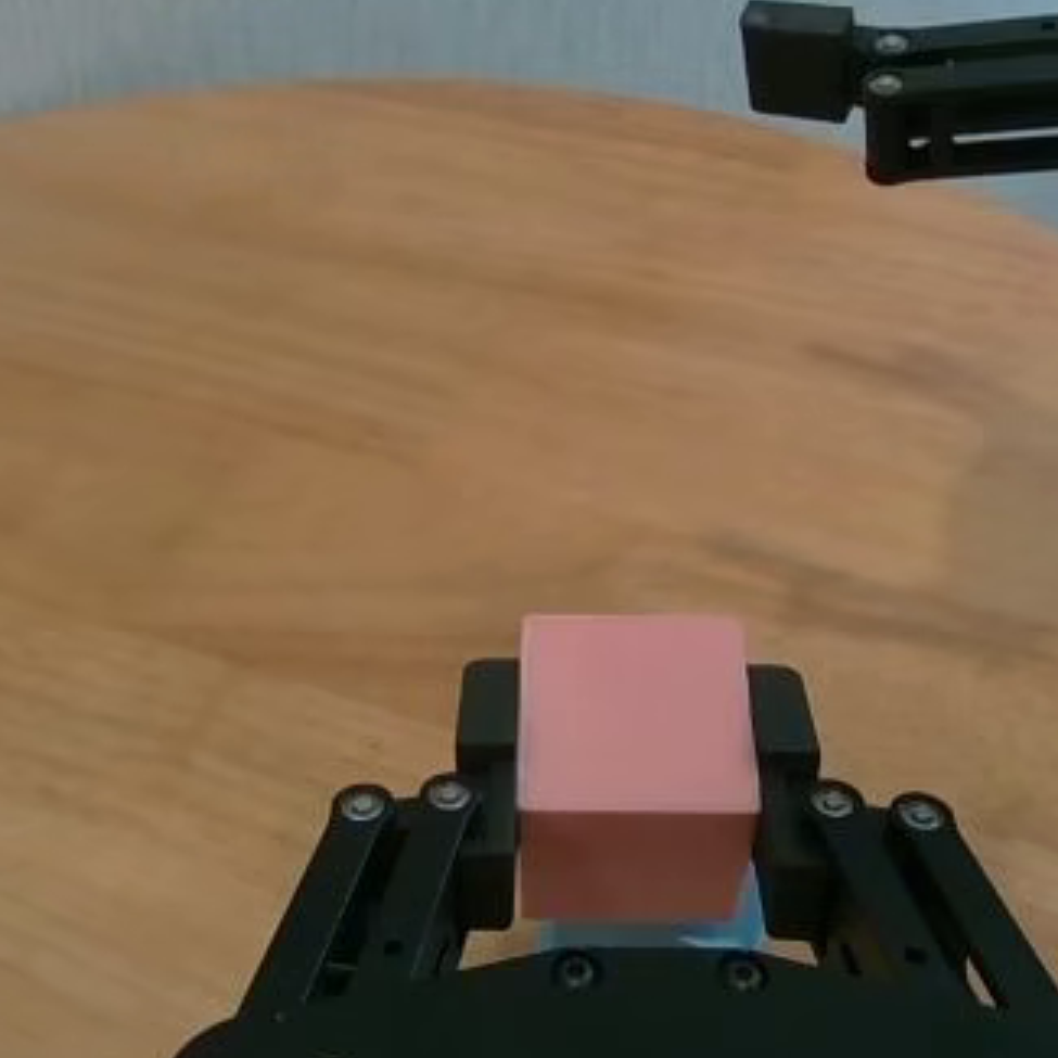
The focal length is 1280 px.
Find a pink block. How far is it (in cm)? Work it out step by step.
Position in the image: (636, 730)
Opposite edges: (638, 616), (638, 919)
Apparent span = 919 − 616 = 303 px
True span ≈ 4.0 cm
Depth = focal length × true span / apparent span = 1280 × 4.0 / 303 = 16.9 cm
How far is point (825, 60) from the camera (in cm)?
20.8
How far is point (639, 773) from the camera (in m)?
0.161
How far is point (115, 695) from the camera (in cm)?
28.1
